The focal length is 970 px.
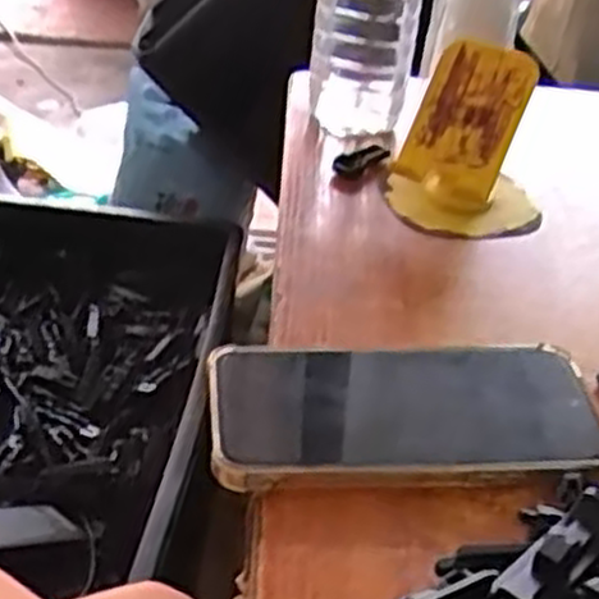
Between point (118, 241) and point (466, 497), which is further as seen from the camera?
point (118, 241)

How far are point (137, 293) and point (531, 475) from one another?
2.441ft

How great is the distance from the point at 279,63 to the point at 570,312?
48.0 centimetres

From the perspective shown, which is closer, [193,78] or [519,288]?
[519,288]

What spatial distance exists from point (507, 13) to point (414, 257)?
0.230 meters

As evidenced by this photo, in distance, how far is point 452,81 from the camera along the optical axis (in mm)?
575

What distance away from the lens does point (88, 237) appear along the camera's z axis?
1132mm

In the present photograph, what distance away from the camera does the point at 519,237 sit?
58.4 centimetres

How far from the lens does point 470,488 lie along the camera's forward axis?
1.327 feet

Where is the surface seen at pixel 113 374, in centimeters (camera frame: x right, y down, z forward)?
(-18.5, 7.4, 95.9)

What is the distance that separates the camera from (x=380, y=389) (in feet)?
1.409

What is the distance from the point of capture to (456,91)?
0.574 m

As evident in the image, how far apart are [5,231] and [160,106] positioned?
0.809ft

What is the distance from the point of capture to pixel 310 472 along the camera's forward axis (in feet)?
1.291

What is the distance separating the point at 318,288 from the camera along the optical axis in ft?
1.746

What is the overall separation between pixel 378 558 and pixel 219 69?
2.325 ft

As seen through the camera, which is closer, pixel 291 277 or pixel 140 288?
pixel 291 277

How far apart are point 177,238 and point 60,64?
140.3cm

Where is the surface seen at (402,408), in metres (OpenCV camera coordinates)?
(0.044, 0.047, 0.424)

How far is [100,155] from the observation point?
1516mm

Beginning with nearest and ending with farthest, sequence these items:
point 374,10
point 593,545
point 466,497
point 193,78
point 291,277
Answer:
point 593,545, point 466,497, point 291,277, point 374,10, point 193,78

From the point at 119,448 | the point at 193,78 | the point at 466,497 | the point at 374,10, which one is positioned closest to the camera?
the point at 466,497

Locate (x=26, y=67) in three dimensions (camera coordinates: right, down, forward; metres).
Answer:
(-0.679, -0.578, 2.360)
